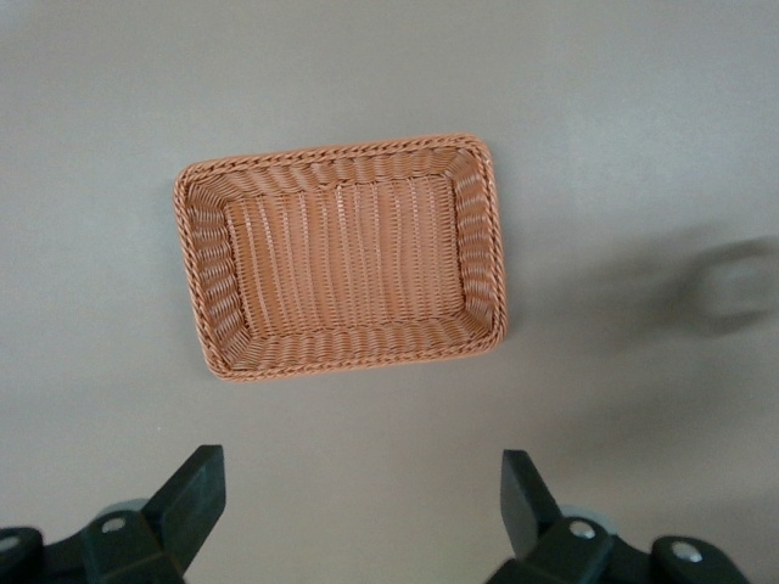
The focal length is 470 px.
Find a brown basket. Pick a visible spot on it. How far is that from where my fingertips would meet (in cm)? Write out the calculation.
Where the fingertips would meet: pixel (363, 475), depth ≈ 16.4 cm
Brown basket: pixel (334, 256), depth ≈ 57.9 cm
Ahead = object depth - fingertip depth = 57.9 - 16.4 = 41.5 cm
Right of the fingertips ≈ -6.2 cm
Down from the fingertips ≈ -11.3 cm
Total distance = √(ahead² + right² + down²) = √(41.5² + (-6.2)² + (-11.3)²) = 43.5 cm
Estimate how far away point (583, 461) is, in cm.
63.2
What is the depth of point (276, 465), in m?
0.617
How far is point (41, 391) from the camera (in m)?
0.590
